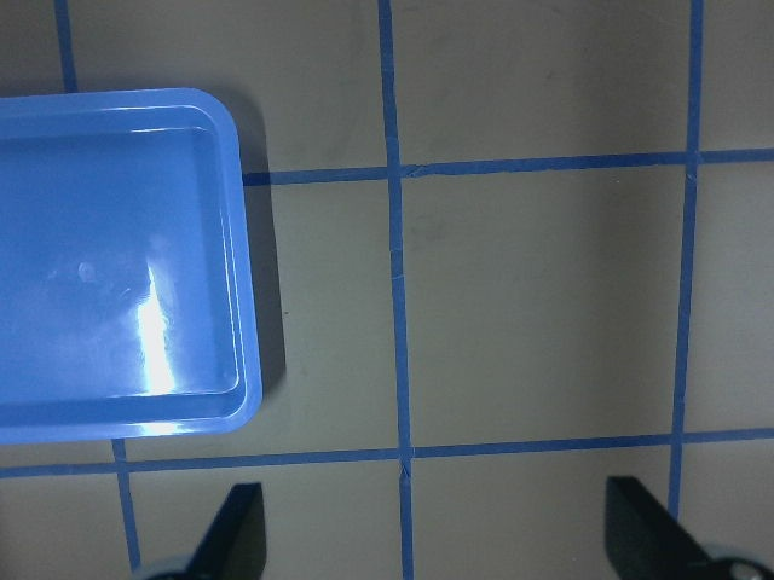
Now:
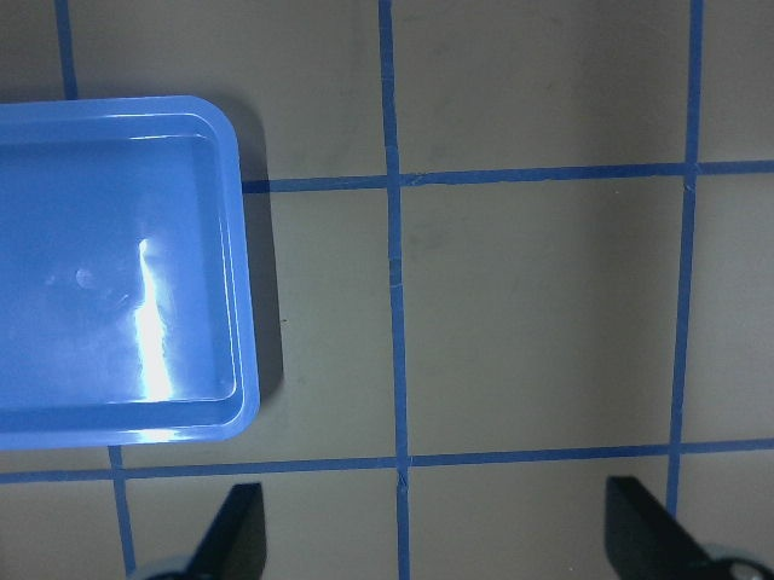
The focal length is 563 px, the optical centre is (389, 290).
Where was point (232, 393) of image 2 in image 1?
[235, 386]
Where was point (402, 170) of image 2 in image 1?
[402, 162]
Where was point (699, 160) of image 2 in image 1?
[700, 148]
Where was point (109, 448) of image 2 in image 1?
[112, 442]
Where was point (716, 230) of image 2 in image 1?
[718, 219]
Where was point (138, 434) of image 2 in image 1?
[141, 427]
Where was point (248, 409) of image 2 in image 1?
[251, 401]
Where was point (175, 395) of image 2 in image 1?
[178, 388]
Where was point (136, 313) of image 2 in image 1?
[137, 307]
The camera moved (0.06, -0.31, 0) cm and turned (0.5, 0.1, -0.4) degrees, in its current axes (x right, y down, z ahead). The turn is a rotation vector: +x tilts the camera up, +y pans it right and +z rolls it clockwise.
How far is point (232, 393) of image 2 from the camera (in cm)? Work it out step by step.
Same point in image 1: (235, 386)
Lens distortion: small
With the camera's turn undone = (235, 386) rotated by (-0.5, -0.1, 0.4) degrees = (233, 390)
Parallax in y = 390 − 393 = -3 px, too small to triangulate
Depth ≈ 47.2 cm
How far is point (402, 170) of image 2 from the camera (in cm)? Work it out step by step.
Same point in image 1: (402, 162)
Lens distortion: small
With the camera's turn undone = (402, 162) rotated by (-0.5, -0.1, 0.4) degrees = (402, 167)
Parallax in y = 167 − 170 = -3 px, too small to triangulate
Depth ≈ 44.5 cm
